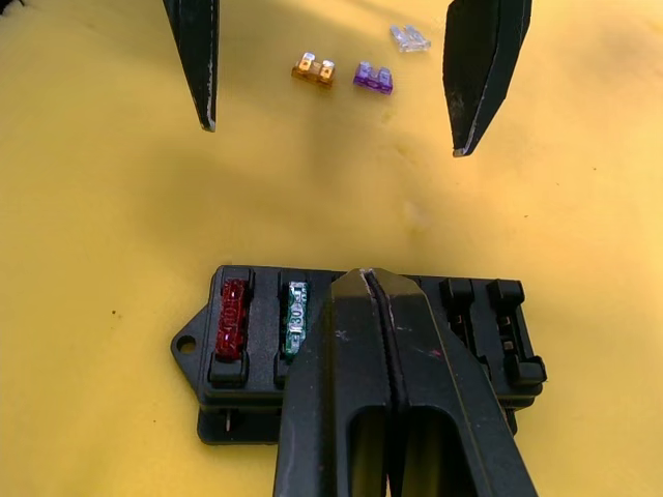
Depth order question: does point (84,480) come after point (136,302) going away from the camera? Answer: No.
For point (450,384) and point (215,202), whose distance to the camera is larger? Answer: Point (215,202).
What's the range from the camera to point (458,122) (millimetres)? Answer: 125 millimetres.
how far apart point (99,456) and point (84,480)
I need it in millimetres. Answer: 6 millimetres.
